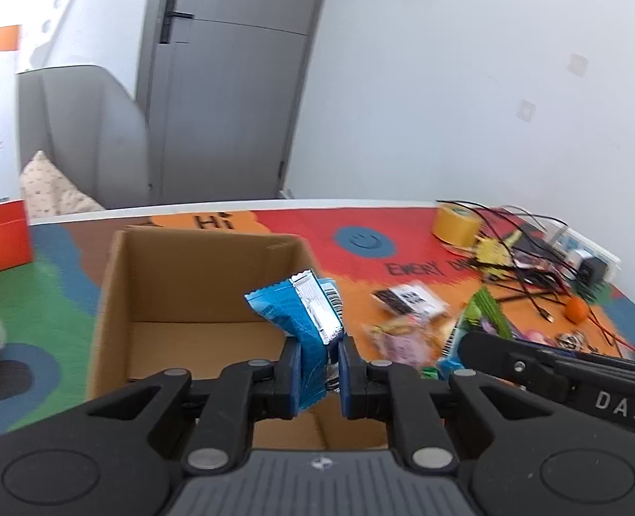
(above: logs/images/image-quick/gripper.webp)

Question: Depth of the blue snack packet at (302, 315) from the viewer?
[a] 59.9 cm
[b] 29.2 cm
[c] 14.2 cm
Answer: [c]

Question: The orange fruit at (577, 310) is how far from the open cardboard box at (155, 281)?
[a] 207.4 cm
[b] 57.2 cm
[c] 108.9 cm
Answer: [b]

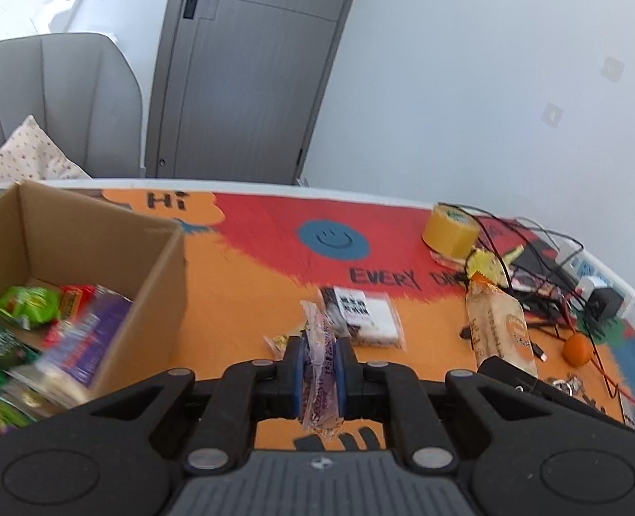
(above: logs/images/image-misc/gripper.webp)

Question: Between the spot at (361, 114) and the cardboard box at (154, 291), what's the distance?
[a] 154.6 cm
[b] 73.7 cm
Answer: [a]

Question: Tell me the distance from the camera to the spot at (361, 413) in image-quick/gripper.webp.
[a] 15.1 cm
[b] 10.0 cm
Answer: [b]

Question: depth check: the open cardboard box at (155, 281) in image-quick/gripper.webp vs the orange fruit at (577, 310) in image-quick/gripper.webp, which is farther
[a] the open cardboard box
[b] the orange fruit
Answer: [b]

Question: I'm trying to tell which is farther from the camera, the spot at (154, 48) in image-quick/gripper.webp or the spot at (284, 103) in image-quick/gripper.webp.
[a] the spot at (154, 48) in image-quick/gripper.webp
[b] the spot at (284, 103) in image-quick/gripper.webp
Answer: [b]

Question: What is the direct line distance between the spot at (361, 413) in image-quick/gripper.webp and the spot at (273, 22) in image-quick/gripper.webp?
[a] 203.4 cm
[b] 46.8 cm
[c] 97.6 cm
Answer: [a]

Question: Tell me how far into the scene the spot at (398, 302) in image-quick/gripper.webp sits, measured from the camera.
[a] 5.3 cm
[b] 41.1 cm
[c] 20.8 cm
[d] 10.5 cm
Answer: [b]

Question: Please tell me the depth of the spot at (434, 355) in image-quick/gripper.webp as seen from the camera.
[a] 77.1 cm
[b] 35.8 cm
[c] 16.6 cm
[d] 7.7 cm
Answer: [b]

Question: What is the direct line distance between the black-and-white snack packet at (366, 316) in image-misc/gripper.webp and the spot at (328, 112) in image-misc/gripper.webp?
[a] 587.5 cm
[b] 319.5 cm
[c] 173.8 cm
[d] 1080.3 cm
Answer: [c]

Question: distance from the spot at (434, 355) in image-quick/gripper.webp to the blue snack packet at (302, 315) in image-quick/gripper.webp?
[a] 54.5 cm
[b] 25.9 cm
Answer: [b]

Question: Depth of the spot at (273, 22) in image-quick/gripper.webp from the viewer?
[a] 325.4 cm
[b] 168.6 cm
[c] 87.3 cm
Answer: [b]

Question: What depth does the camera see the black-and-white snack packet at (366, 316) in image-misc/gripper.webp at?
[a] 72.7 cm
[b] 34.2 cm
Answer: [b]

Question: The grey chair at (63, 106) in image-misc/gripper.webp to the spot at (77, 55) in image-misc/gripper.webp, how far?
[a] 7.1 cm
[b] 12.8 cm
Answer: [b]

